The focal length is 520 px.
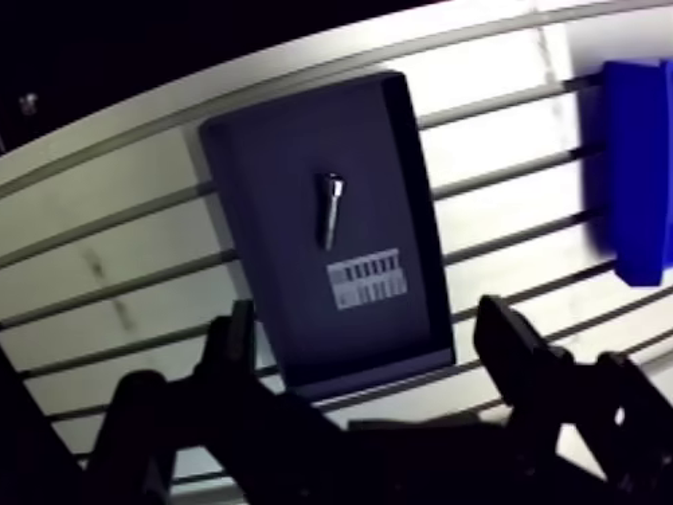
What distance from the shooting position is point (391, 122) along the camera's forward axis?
0.317 metres

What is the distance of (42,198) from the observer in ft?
1.044

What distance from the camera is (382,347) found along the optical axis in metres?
0.381

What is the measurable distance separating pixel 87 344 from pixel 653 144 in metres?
0.433

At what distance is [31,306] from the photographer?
347mm

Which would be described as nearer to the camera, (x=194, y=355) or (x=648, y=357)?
(x=194, y=355)

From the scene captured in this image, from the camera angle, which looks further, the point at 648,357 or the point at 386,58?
the point at 648,357

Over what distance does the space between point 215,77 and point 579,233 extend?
288mm

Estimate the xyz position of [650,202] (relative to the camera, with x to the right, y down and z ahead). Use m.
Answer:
(0.215, -0.034, 0.303)

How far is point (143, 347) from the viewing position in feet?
1.235

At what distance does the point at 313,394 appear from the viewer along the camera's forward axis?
366 mm

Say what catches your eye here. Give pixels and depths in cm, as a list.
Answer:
- white label [366, 282]: 35.9 cm

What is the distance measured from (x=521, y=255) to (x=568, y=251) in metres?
0.042

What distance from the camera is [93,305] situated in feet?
1.159

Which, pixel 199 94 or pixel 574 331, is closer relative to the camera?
pixel 199 94

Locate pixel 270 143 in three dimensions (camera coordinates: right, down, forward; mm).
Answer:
(-41, -69, 316)

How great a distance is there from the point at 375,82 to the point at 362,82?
21 millimetres

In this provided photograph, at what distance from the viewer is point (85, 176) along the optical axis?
1.038ft
